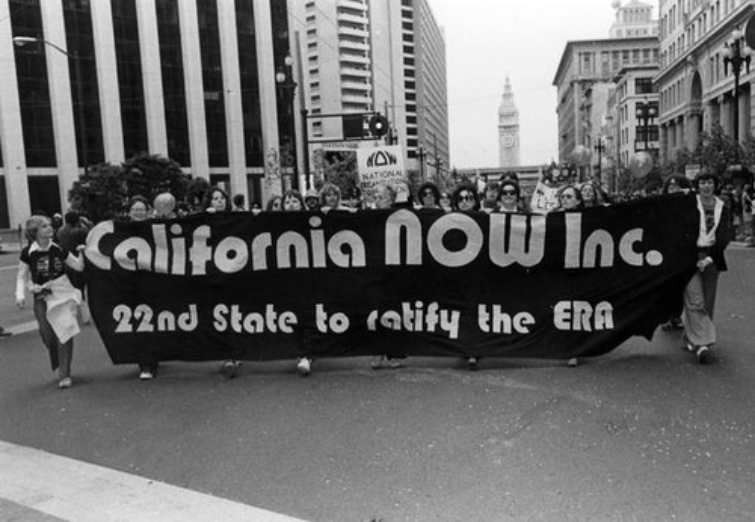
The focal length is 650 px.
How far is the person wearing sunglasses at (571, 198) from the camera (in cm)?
642.8
